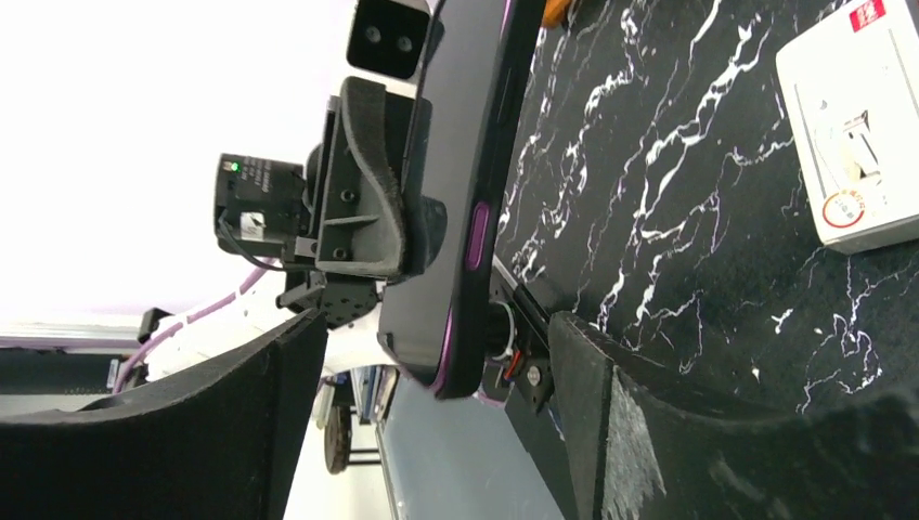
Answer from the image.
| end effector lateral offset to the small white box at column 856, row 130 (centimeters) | right by 19 |
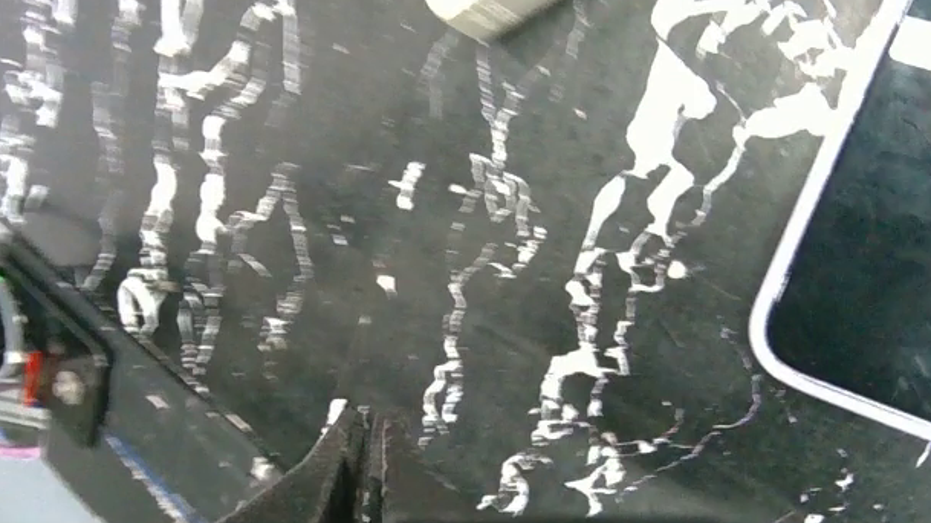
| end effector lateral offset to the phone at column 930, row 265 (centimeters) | right by 12 |
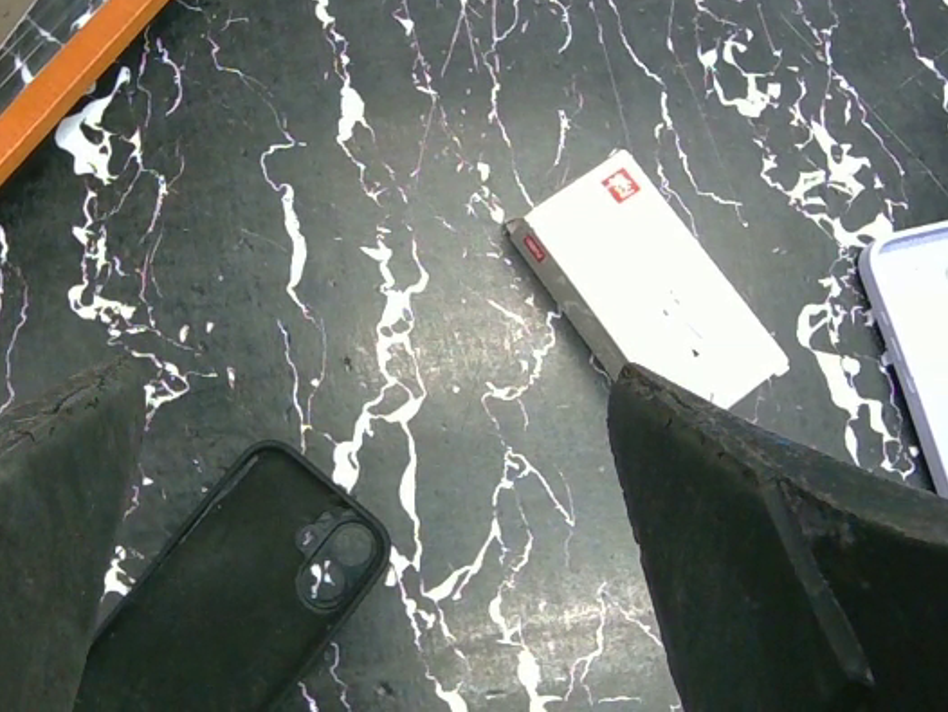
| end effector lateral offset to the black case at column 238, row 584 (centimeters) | left by 6 |
